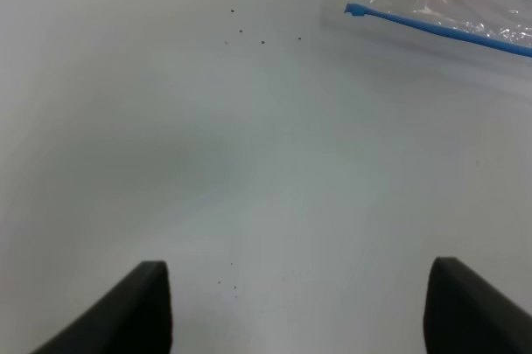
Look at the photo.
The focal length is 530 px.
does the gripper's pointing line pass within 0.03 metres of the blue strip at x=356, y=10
nope
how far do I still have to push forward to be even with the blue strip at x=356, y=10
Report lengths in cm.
41.2
